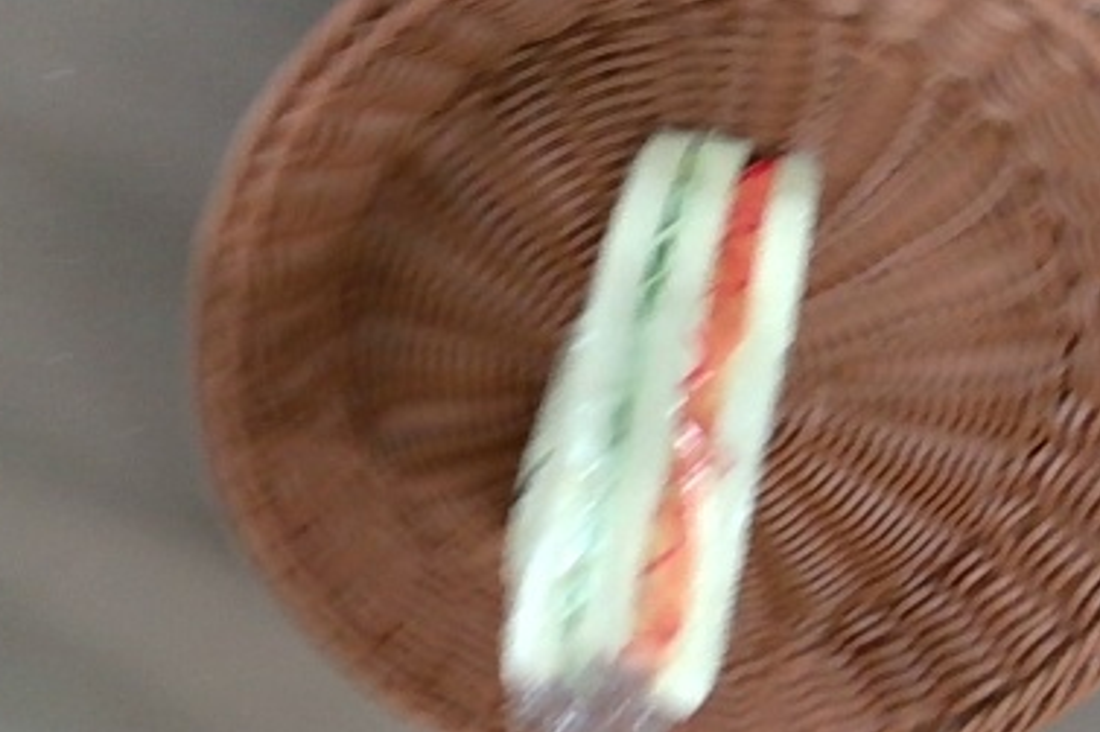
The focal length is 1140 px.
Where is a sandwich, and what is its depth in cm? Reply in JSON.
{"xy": [669, 444], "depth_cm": 27.8}
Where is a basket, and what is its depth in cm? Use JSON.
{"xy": [412, 211], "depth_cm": 34.4}
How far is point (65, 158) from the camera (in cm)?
36.6
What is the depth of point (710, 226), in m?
0.29
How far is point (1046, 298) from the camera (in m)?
0.33
